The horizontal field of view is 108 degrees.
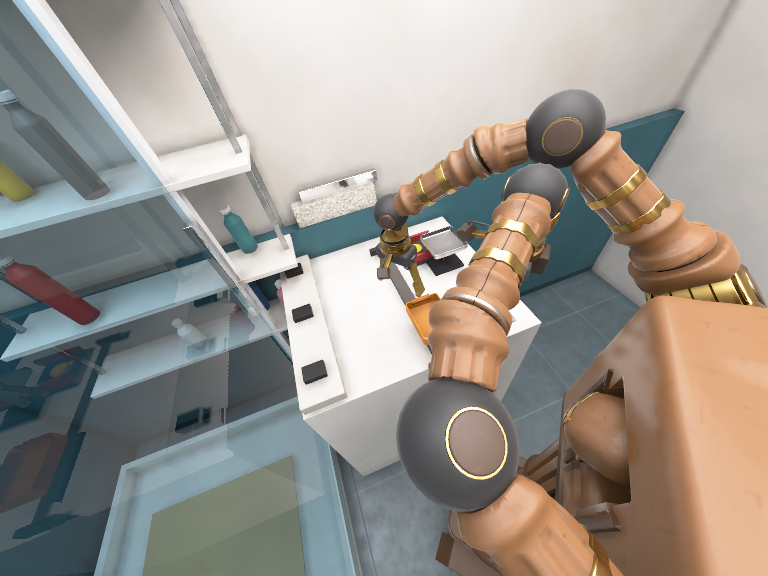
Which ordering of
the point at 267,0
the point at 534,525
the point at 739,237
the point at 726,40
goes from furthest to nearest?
the point at 739,237 → the point at 726,40 → the point at 267,0 → the point at 534,525

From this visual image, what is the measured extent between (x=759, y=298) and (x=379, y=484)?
4.611 ft

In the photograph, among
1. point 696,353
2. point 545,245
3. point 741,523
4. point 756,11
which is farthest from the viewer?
point 756,11

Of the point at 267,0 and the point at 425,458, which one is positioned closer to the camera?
the point at 425,458

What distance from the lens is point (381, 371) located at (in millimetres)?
764

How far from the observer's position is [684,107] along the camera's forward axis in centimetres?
126.1

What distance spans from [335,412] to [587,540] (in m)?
0.627

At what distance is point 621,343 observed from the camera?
1.292 ft

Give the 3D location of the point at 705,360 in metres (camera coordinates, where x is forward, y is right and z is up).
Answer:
(0.285, 0.325, -0.073)

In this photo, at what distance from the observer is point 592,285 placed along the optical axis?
6.264 ft

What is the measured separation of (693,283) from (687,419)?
0.728ft

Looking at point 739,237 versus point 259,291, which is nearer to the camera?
point 259,291

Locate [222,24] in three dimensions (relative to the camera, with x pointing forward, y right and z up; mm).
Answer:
(647, -371, 606)

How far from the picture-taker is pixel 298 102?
0.796 m

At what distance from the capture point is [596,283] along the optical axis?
191.6 centimetres

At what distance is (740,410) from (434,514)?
1.302 metres

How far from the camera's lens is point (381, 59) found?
0.794 meters

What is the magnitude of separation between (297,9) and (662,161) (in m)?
1.754

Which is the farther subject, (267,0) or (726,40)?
(726,40)

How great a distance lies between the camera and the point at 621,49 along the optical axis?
1.017m

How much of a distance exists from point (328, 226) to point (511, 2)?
0.855 metres

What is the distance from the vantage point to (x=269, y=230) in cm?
102.8

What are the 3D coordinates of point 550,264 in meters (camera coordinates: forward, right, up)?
(1.769, 1.046, 0.148)
